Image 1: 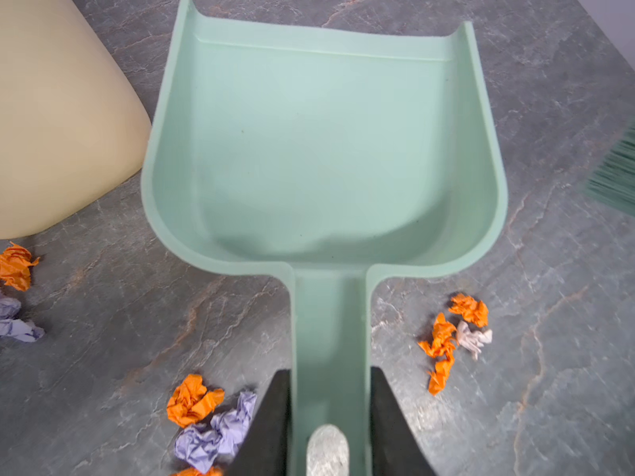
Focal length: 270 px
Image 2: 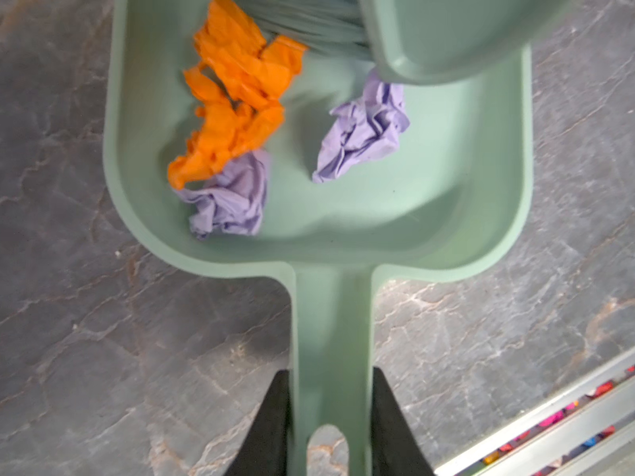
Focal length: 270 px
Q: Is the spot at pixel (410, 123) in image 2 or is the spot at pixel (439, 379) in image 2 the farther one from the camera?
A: the spot at pixel (439, 379) in image 2
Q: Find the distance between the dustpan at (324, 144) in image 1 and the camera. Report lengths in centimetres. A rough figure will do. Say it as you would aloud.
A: thirteen centimetres
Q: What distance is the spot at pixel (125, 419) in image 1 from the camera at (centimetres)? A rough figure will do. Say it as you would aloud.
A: twenty-three centimetres
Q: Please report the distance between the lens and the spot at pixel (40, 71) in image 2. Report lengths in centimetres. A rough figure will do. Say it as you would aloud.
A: ten centimetres
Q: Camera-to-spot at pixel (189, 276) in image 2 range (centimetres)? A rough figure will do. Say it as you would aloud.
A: twelve centimetres
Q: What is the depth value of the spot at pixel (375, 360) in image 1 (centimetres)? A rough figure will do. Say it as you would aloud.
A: twenty-five centimetres
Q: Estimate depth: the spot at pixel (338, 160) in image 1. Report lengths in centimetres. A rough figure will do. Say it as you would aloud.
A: thirteen centimetres
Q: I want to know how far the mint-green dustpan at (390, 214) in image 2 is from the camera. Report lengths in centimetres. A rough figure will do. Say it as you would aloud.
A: twelve centimetres
